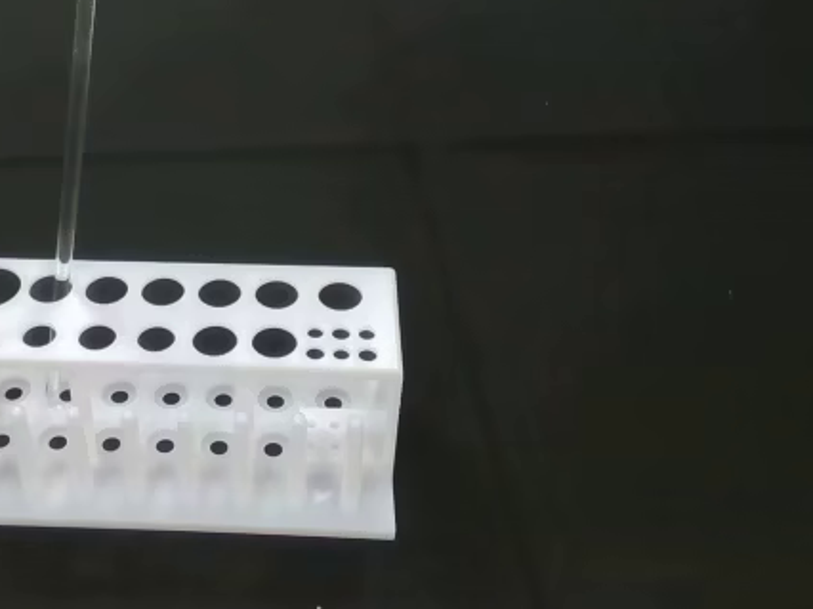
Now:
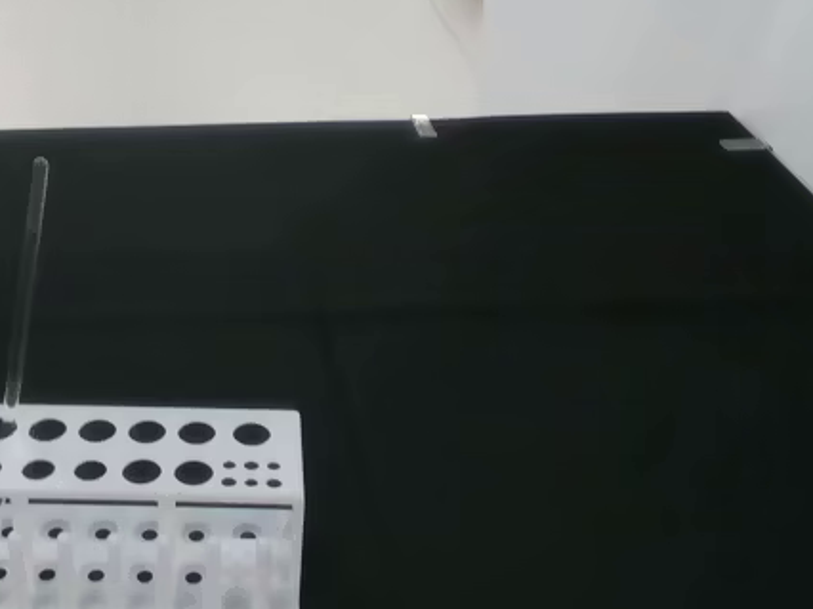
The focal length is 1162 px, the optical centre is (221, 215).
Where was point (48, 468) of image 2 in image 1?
[108, 336]
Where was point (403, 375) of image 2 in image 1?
[506, 214]
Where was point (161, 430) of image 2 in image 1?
[235, 291]
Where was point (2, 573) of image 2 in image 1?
[62, 442]
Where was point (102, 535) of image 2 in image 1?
[170, 400]
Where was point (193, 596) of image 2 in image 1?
[273, 471]
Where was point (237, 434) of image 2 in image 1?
[323, 296]
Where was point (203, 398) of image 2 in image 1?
[282, 249]
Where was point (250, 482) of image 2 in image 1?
[340, 354]
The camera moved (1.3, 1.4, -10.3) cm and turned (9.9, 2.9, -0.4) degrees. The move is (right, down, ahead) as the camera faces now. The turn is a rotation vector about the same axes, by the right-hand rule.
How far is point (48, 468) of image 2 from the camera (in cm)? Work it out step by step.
Match in image 1: (108, 336)
Lens distortion: small
With the camera's turn undone = (108, 336) rotated by (-9.9, -2.9, 0.4) degrees = (42, 545)
Shift in y = 545 - 468 = 77 px
Pixels from centre = 545 - 215 = 330 px
Depth = (focal length · move down - pixels from centre · move ahead) / shift = (1162 · 1.4 - 330 · (-10.3)) / 77 = (1626.8 - (-3399)) / 77 = 5025.8 / 77 = 65.3 cm
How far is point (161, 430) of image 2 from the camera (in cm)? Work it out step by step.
Match in image 1: (235, 291)
Lens distortion: small
With the camera's turn undone = (235, 291) rotated by (-9.9, -2.9, 0.4) degrees = (174, 497)
Shift in y = 497 - 430 = 67 px
Pixels from centre = 497 - 215 = 282 px
Depth = (focal length · move down - pixels from centre · move ahead) / shift = (1162 · 1.4 - 282 · (-10.3)) / 67 = (1626.8 - (-2904.6)) / 67 = 4531.4 / 67 = 67.6 cm
